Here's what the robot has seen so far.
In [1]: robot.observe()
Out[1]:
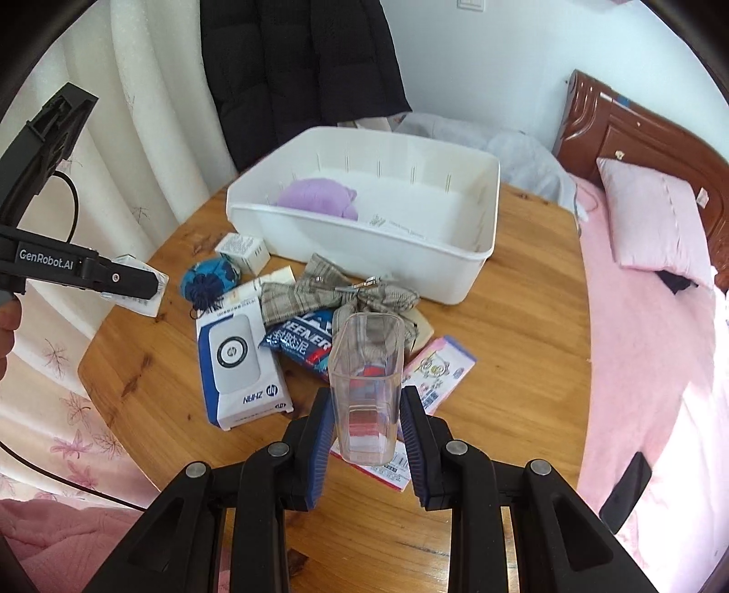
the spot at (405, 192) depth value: 410 mm
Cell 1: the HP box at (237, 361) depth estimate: 234 mm
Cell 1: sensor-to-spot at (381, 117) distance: 496 mm
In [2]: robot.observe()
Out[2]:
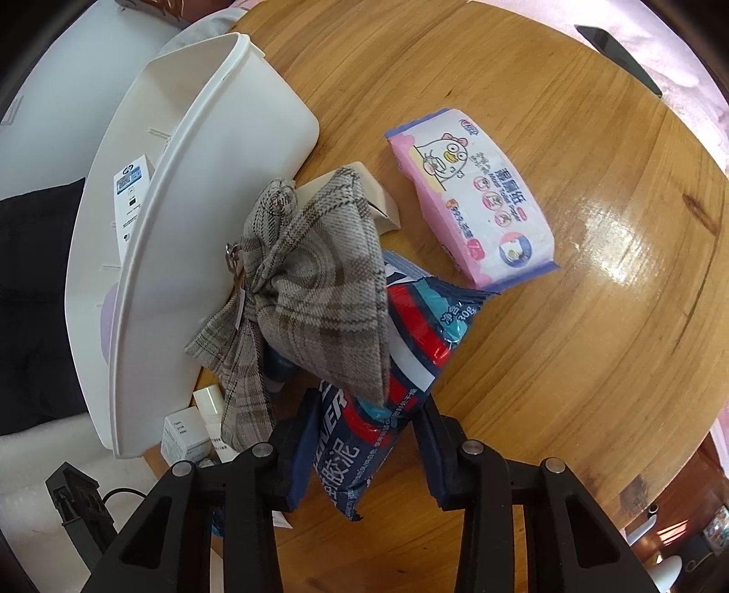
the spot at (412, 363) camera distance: 83 mm
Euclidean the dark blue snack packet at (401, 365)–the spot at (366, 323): 23 mm
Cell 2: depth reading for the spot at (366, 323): 68 mm
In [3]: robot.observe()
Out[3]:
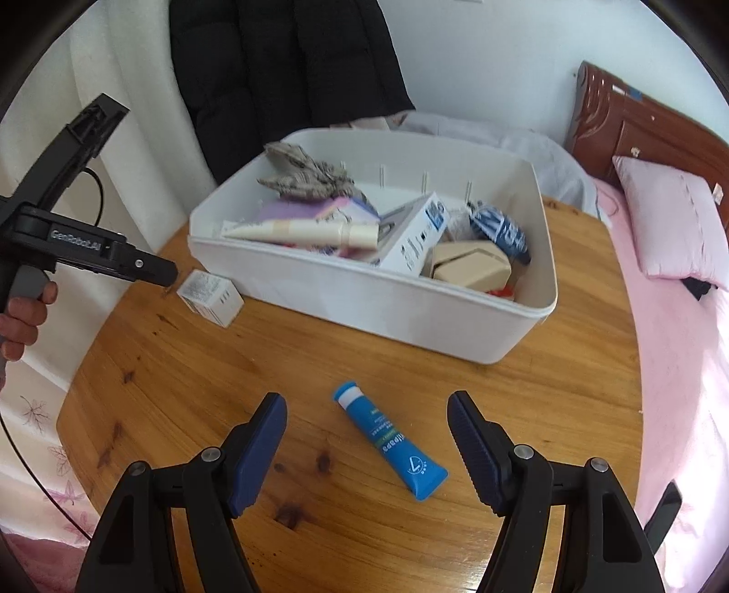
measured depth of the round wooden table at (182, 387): 231 mm
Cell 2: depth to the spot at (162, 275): 104 mm
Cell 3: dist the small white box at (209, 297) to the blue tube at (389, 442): 209 mm
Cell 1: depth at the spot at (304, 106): 476 mm
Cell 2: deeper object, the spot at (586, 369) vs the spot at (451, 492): The spot at (586, 369)
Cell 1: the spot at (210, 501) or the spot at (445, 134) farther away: The spot at (445, 134)
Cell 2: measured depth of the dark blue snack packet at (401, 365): 83 mm
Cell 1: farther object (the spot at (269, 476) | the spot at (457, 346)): The spot at (457, 346)
